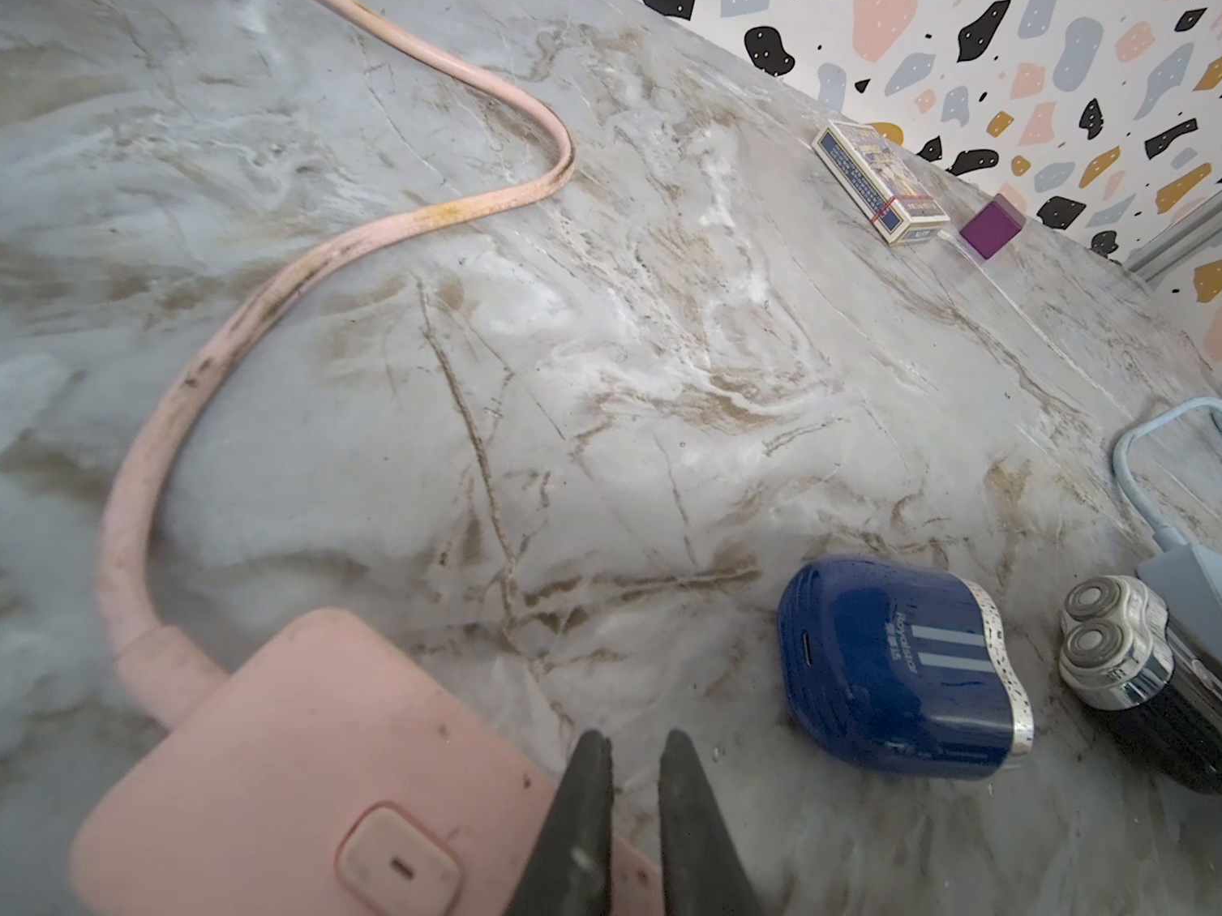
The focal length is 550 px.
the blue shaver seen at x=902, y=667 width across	6.7 centimetres
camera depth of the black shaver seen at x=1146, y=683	19.4 centimetres
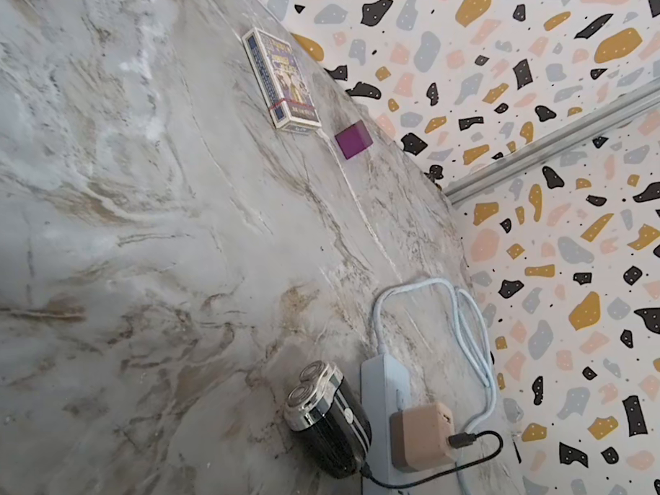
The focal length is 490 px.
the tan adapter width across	5.0 centimetres
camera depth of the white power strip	41.6 centimetres
